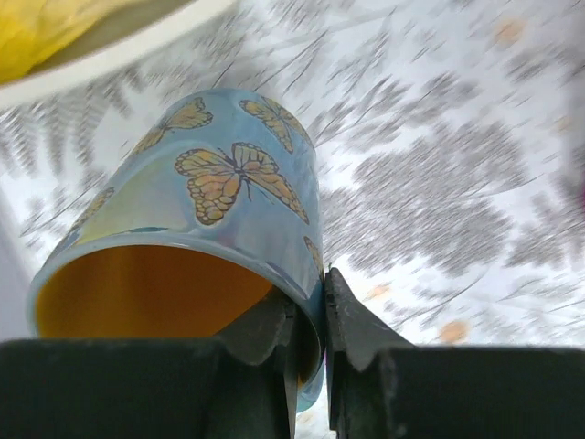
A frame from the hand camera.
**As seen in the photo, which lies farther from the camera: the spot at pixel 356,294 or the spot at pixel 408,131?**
spot at pixel 356,294

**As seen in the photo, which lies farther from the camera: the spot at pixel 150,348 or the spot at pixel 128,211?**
spot at pixel 128,211

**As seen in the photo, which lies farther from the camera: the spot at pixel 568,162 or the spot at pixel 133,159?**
spot at pixel 568,162

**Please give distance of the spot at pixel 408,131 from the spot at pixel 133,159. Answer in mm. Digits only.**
168

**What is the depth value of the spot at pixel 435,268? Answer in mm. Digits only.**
271

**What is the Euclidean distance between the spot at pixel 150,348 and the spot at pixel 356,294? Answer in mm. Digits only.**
260

